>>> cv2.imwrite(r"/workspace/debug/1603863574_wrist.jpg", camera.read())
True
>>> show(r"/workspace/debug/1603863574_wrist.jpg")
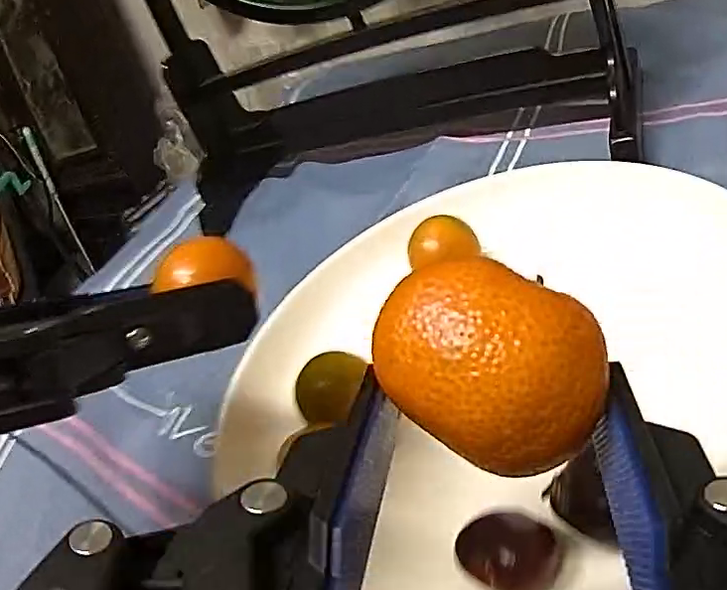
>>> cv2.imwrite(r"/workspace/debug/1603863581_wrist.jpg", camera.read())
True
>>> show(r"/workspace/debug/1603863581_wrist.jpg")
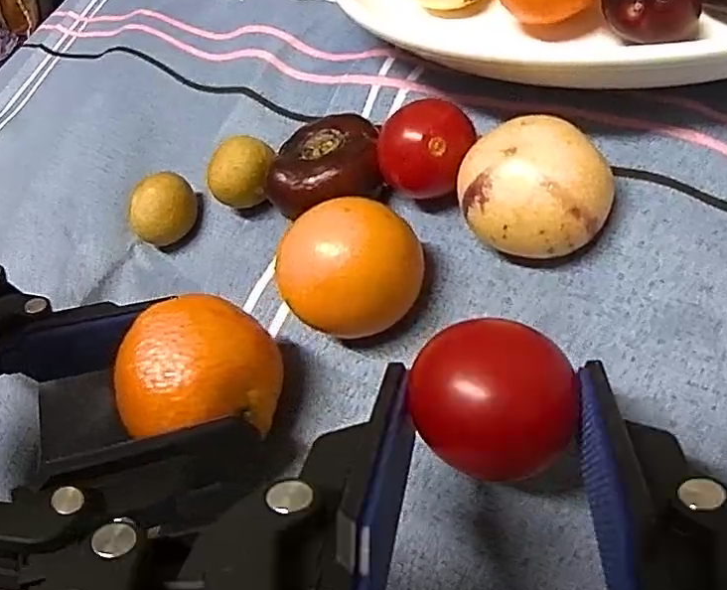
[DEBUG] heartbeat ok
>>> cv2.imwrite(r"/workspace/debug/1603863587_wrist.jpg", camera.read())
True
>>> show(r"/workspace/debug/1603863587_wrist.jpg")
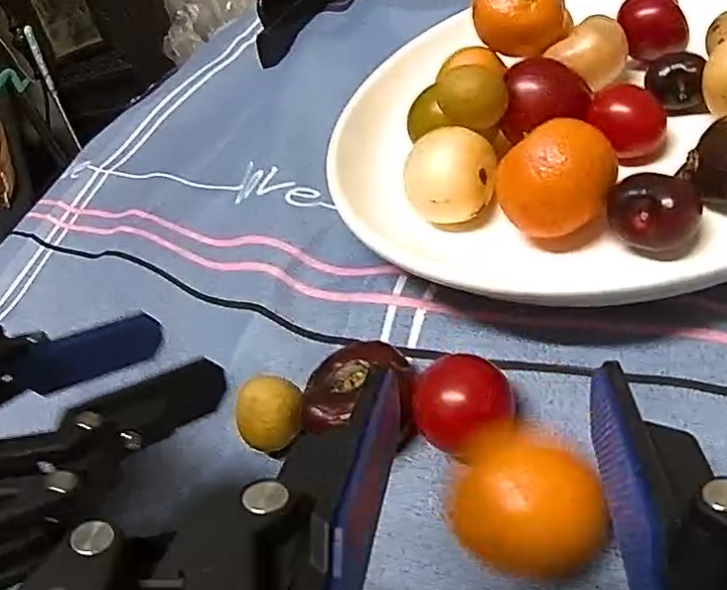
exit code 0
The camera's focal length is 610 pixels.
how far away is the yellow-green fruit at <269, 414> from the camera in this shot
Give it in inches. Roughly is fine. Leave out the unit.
8
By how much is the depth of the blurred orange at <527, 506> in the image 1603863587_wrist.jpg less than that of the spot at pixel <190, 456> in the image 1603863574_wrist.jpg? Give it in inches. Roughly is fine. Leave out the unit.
7
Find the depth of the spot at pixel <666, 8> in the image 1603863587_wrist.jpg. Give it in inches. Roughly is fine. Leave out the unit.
10
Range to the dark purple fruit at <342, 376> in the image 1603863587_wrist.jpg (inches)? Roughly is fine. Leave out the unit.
8
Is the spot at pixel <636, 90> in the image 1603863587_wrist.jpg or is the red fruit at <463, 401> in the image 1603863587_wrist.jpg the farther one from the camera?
spot at pixel <636, 90> in the image 1603863587_wrist.jpg
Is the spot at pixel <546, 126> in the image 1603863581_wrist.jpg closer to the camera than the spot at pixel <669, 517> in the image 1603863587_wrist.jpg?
no
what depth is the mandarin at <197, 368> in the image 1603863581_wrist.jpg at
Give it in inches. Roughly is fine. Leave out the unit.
6
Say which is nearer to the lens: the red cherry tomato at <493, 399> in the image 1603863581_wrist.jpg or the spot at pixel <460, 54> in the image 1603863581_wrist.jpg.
red cherry tomato at <493, 399> in the image 1603863581_wrist.jpg
